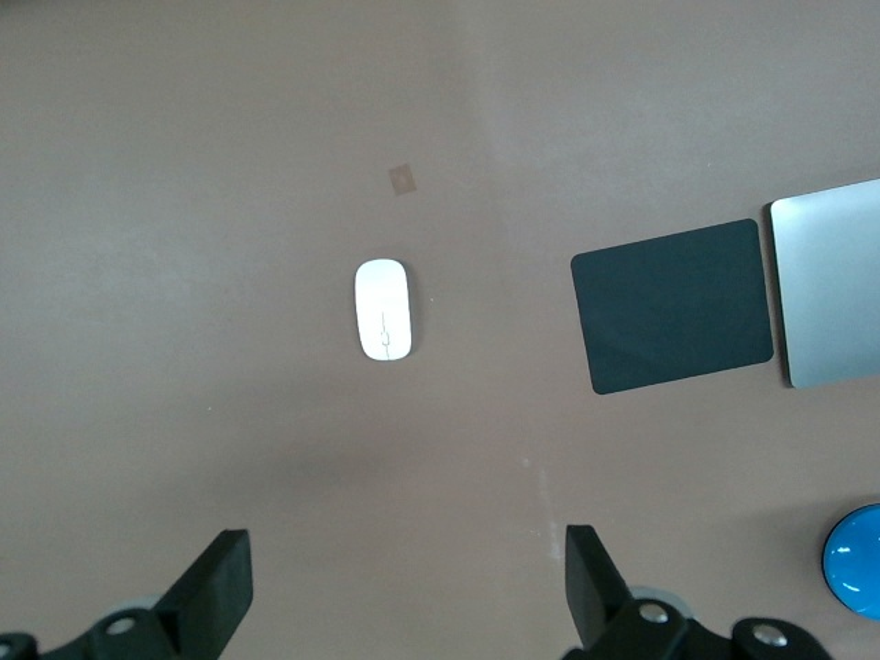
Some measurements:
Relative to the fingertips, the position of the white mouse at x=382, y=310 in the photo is higher.
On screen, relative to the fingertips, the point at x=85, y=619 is lower.
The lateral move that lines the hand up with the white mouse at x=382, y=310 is 2.3 in left.
